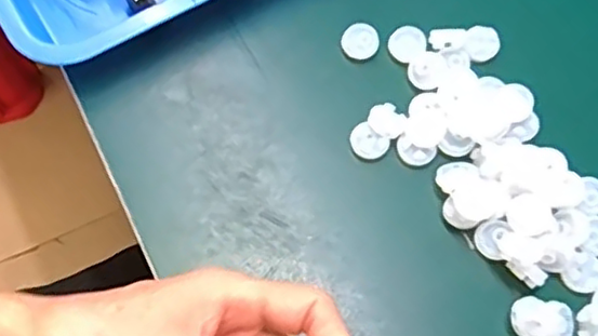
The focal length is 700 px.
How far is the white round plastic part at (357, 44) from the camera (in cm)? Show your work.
Edges: (339, 42), (379, 42)
True span ≈ 2.3 cm
Span in the image = 379 − 339 = 40 px
Distance from the camera = focal length × true span ÷ span in the image = 700 × 2.3 ÷ 40 = 40.2 cm
